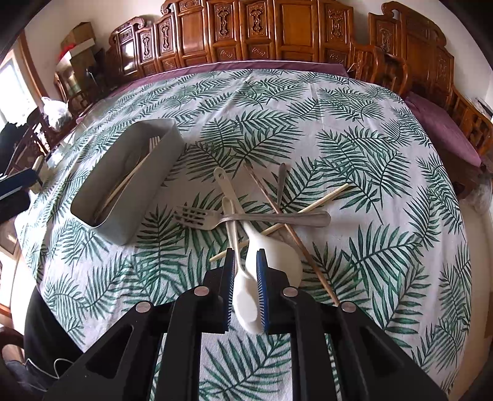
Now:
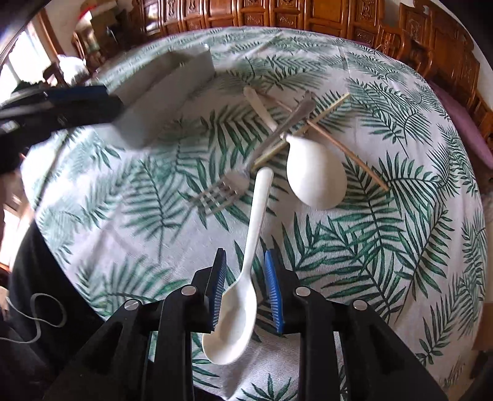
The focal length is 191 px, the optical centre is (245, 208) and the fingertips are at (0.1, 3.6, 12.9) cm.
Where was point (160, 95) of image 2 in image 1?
[133, 192]
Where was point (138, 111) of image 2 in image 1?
[115, 212]
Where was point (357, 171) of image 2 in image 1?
[325, 261]
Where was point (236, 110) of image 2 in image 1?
[207, 202]
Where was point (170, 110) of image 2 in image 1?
[145, 203]
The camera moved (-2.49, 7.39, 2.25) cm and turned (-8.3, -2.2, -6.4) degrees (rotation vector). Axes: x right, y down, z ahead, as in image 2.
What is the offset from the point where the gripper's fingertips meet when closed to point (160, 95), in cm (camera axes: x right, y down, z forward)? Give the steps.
Match in image 1: (133, 192)
Lens distortion: too large to triangulate
Depth ≈ 18.5 cm
Right of the camera ≈ -10.3 cm
Down from the camera ≈ -13.7 cm
Offset = (right, down, depth) − fingertips = (-10.3, -13.7, 18.5) − (0.1, 3.6, 12.9) = (-10.4, -17.3, 5.6) cm
If I closed now, would that point be between the fingertips? no
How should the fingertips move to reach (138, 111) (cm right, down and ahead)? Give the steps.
Match in image 1: (115, 212)
Lens distortion: too large to triangulate
Depth ≈ 16.6 cm
Right of the camera ≈ -11.9 cm
Down from the camera ≈ -10.7 cm
Offset = (right, down, depth) − fingertips = (-11.9, -10.7, 16.6) − (0.1, 3.6, 12.9) = (-12.0, -14.3, 3.7) cm
If I closed now, would that point be between the fingertips? no
